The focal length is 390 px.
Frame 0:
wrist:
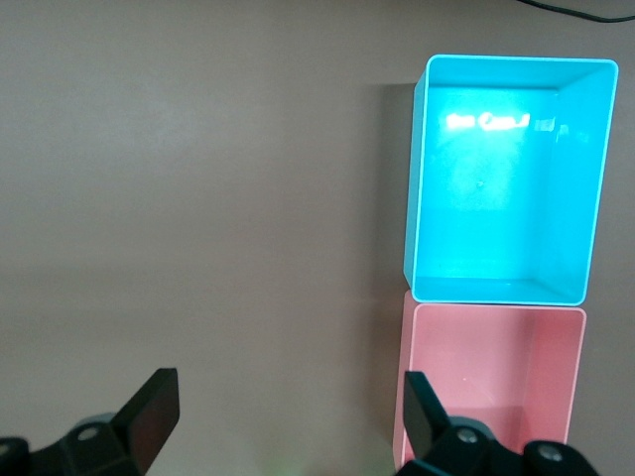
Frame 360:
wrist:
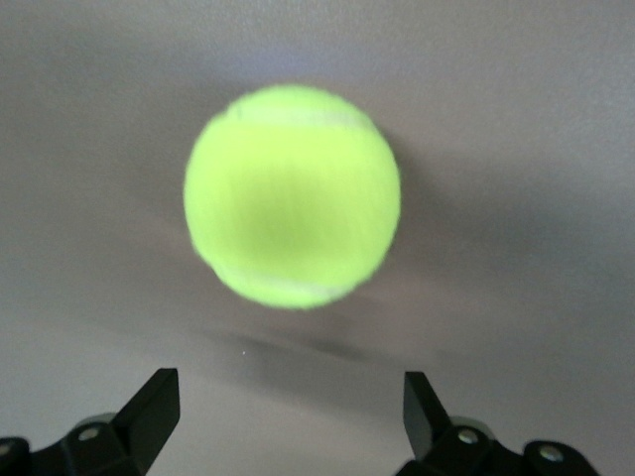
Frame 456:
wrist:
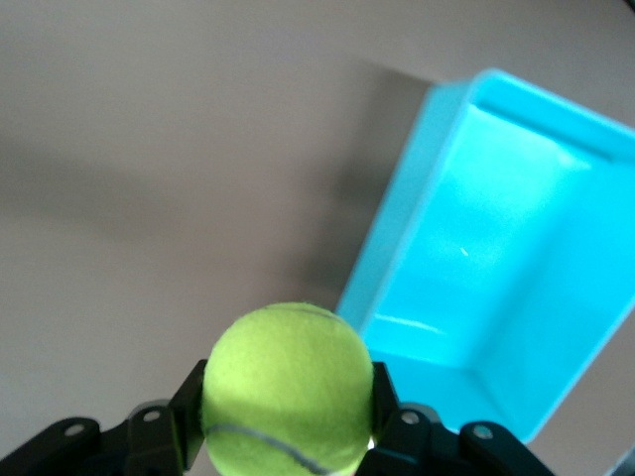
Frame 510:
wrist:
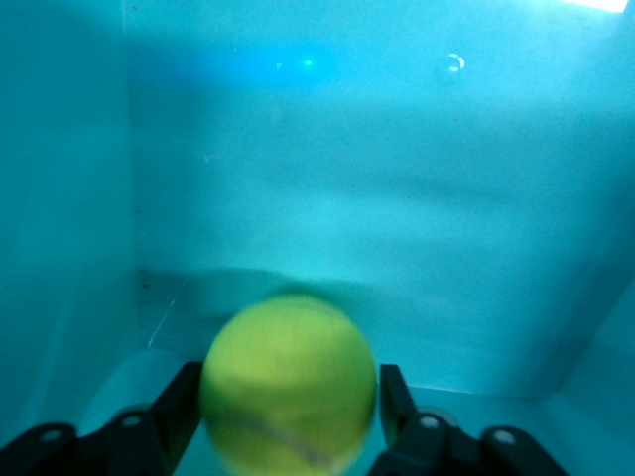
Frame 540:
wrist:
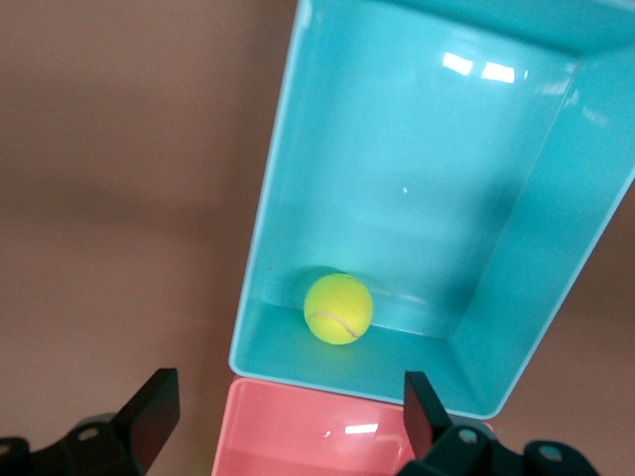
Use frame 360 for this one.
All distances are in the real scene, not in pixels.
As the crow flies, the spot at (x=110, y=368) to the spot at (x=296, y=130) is 6.2 in.
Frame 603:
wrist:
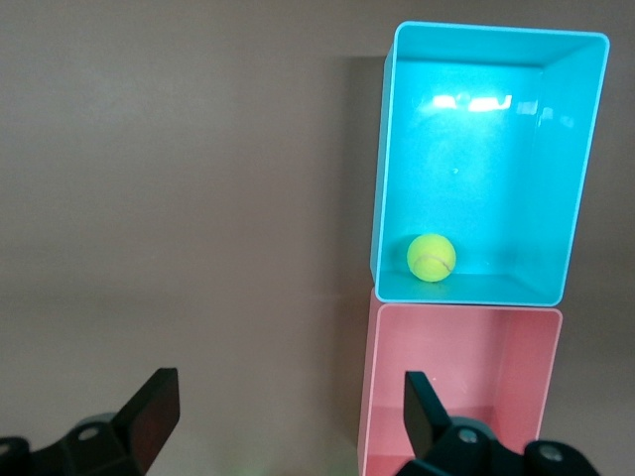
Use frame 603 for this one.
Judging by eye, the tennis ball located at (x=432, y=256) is 20.0 in from the camera.
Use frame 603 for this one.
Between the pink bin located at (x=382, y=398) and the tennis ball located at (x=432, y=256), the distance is 10.2 in.
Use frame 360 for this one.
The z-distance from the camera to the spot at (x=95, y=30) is 5.4 in.
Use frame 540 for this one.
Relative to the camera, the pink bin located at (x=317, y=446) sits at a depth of 19.2 in.
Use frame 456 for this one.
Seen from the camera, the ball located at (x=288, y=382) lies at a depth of 4.8 in.
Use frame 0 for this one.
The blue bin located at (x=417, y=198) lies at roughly 20.2 in from the camera.
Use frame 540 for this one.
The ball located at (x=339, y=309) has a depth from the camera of 13.6 in.
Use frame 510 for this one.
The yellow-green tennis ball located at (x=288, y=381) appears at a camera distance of 5.1 in.
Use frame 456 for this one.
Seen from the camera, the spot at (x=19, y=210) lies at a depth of 14.0 in.
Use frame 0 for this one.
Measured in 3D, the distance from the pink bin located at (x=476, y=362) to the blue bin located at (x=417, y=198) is 12.5 in.
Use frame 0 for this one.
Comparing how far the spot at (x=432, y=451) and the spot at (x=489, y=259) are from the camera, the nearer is the spot at (x=432, y=451).
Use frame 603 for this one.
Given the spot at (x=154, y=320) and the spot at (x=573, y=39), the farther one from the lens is the spot at (x=154, y=320).
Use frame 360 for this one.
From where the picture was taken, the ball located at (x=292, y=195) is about 5.3 in away.
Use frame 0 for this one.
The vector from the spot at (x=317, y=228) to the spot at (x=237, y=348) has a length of 9.5 in.
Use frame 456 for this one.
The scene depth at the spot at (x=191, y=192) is 14.5 in.
